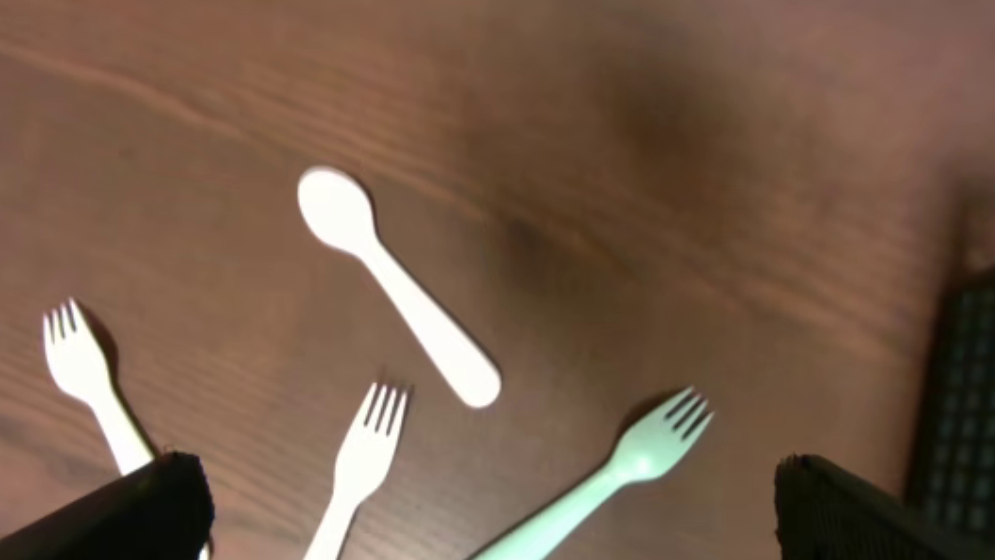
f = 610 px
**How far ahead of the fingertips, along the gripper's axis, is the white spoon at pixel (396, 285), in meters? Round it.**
It's 0.22m.

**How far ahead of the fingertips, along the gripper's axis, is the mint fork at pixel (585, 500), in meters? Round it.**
It's 0.14m.

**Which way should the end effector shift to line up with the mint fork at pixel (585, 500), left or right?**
Should be right.

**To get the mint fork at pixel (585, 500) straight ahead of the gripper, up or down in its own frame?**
Go down.

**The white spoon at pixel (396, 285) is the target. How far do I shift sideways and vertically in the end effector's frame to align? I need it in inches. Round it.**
Go 2in to the left and 3in down.

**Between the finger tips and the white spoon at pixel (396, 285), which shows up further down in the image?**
In the image, the finger tips appear further down.

